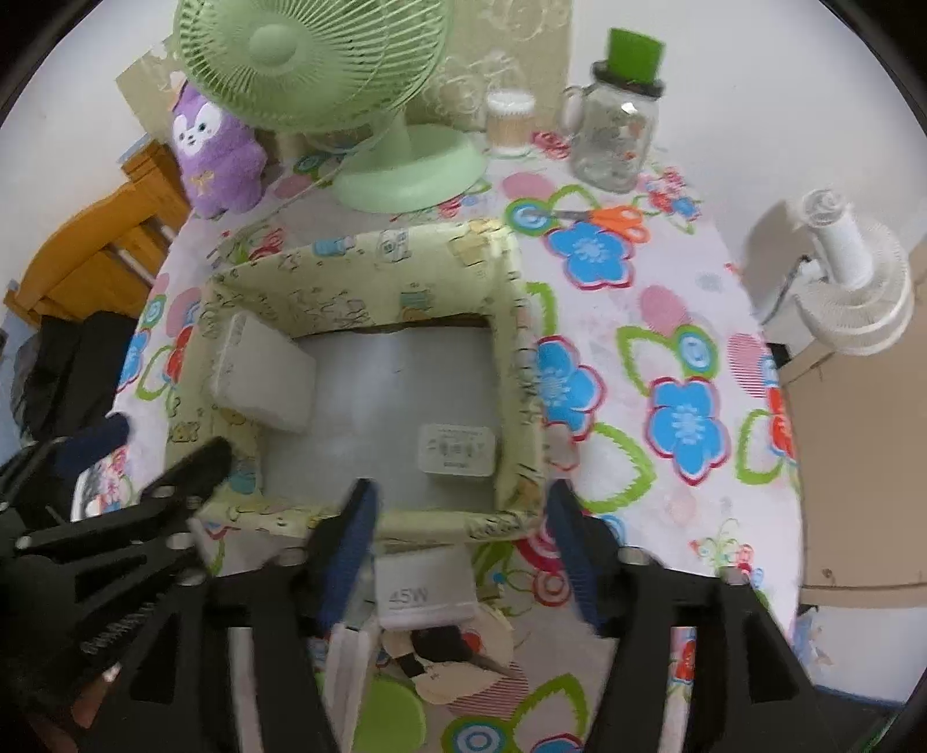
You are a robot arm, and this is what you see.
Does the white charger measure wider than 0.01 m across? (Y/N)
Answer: Y
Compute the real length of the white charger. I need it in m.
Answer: 0.041 m
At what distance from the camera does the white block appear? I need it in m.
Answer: 0.196 m
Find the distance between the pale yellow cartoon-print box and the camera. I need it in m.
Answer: 0.187 m
